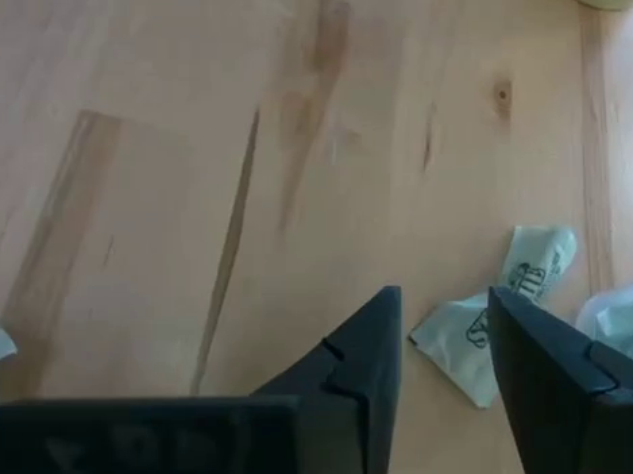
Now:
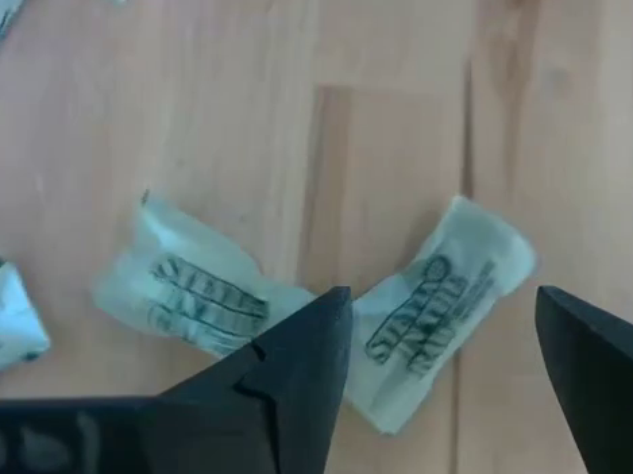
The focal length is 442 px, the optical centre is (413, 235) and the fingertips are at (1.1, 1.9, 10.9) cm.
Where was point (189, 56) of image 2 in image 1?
out of view
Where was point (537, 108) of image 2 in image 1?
[323, 163]
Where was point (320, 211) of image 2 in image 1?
[54, 242]
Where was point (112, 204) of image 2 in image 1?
out of view
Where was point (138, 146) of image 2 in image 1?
out of view
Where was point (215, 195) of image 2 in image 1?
out of view
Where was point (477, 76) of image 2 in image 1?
[263, 126]
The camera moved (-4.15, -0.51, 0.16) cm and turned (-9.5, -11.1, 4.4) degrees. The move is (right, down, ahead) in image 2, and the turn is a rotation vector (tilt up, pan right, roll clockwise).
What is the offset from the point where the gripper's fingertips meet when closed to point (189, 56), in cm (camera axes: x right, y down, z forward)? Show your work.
Match in image 1: out of view, so can't triangulate
Estimated depth ≈ 12.2 cm
Right of the camera = (x − centre x) × depth ÷ focal length = (189 − 413) × 12.2 ÷ 442 = -6.2 cm
Down from the camera = (y − centre y) × depth ÷ focal length = (56 − 235) × 12.2 ÷ 442 = -4.9 cm
From the fingertips = (right, down, depth) − fingertips = (-6.2, -4.9, 12.2) − (1.1, 1.9, 10.9) = (-7.3, -6.8, 1.3) cm
If I closed now, would that point be between the fingertips? no
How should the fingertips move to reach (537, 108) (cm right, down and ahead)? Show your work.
Match in image 1: (323, 163)
Lens distortion: small
Corrected for the turn = (323, 163) rotated by (9.5, 11.1, -4.4) degrees = (400, 91)
Shift in x = 400 − 537 = -137 px
Pixels from centre = 400 − 413 = -13 px
Depth = (focal length × move right − pixels from centre × move ahead) ÷ shift = (442 × (-4.15) − (-13) × 0.16) ÷ (-137) = (-1834.3 − (-2.08)) ÷ (-137) = -1832.22 ÷ (-137) = 13.4 cm
Right of the camera = (x − centre x) × depth ÷ focal length = (537 − 413) × 13.4 ÷ 442 = 3.8 cm
Down from the camera = (y − centre y) × depth ÷ focal length = (108 − 235) × 13.4 ÷ 442 = -3.9 cm
From the fingertips = (right, down, depth) − fingertips = (3.8, -3.9, 13.4) − (1.1, 1.9, 10.9) = (2.7, -5.8, 2.5) cm
If I closed now, would that point be between the fingertips? no
